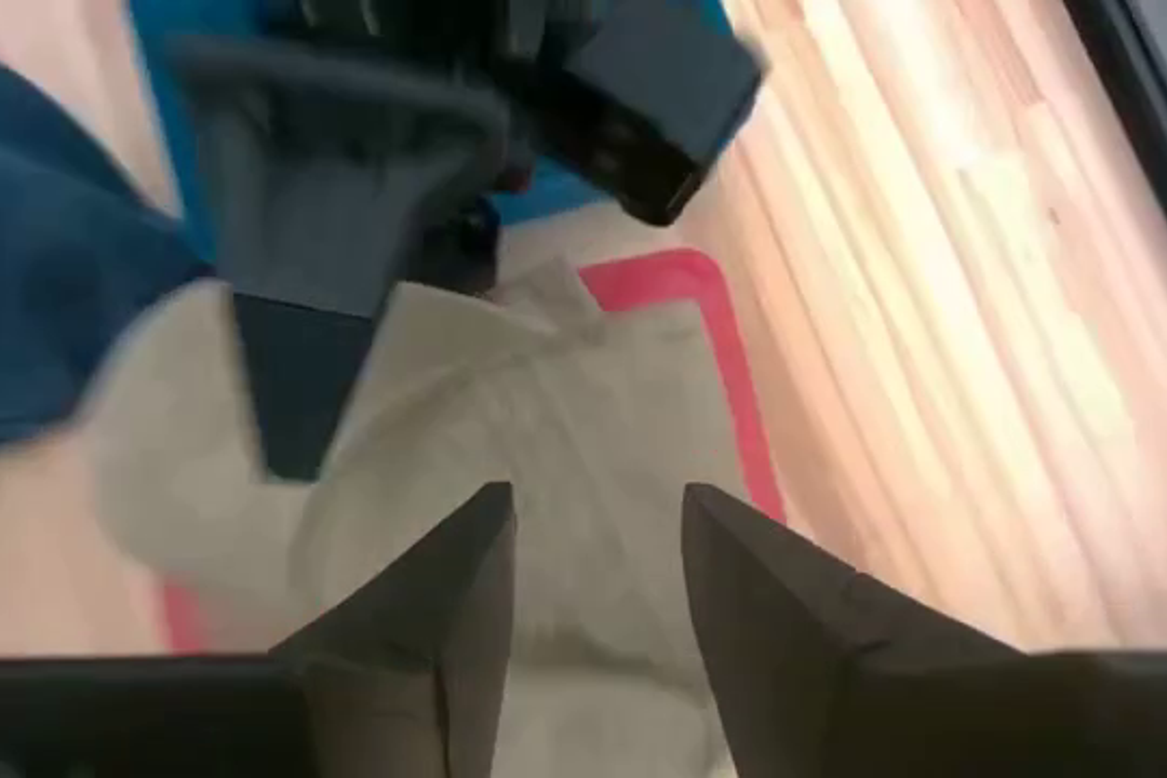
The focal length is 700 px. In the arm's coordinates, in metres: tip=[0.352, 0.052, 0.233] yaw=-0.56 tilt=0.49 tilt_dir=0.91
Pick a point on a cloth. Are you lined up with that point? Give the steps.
Cloth: pixel (14, 249)
Where the gripper would land: (534, 496)
Gap right in the picture ≈ -0.230 m
Gap up in the picture ≈ 0.107 m
Picture right, in the arm's axes = (cos(yaw), sin(yaw)) = (cos(-0.56), sin(-0.56)) = (0.847, -0.531)
Picture up, in the arm's axes = (-sin(yaw), cos(yaw)) = (0.531, 0.847)
Move = gap right · picture right + gap up · picture up = -0.230 · (0.847, -0.531) + 0.107 · (0.531, 0.847) = (-0.138, 0.213) m
Target = tip + move = (0.352, 0.052) + (-0.138, 0.213) = (0.214, 0.265) m
Length of the move = √((-0.138)² + 0.213²) = 0.254 m
Lined up (within 0.02 m)? 0.254 ≥ 0.02, so no
